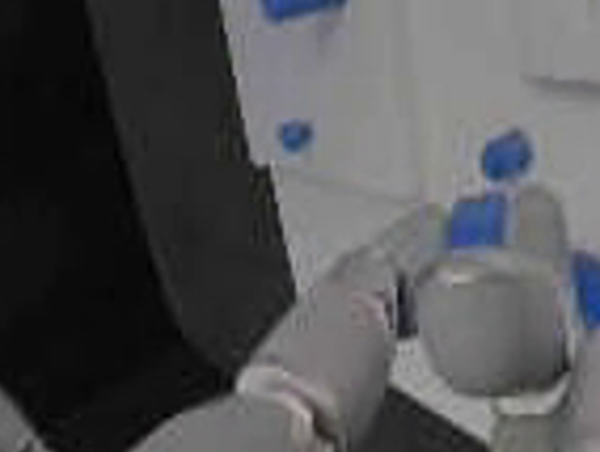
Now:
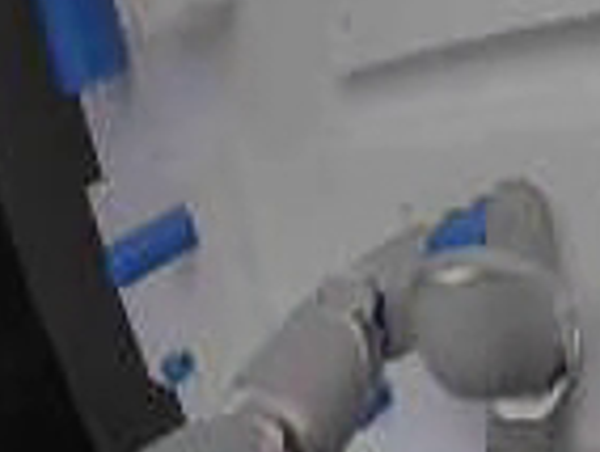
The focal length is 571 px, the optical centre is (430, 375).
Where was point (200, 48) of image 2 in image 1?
out of view
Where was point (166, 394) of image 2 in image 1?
[261, 184]
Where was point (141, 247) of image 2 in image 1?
out of view
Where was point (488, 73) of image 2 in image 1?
out of view
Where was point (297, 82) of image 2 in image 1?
out of view
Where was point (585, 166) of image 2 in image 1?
out of view
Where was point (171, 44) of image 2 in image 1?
out of view
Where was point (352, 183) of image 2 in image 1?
out of view
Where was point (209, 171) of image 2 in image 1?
out of view
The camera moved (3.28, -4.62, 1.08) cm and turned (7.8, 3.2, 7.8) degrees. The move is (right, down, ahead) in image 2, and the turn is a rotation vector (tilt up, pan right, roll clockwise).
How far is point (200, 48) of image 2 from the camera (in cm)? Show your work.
Same point in image 1: out of view, so can't triangulate
Depth ≈ 18.7 cm
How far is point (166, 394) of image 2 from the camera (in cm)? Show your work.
Same point in image 1: (261, 184)
Lens distortion: too large to triangulate
Depth ≈ 36.2 cm
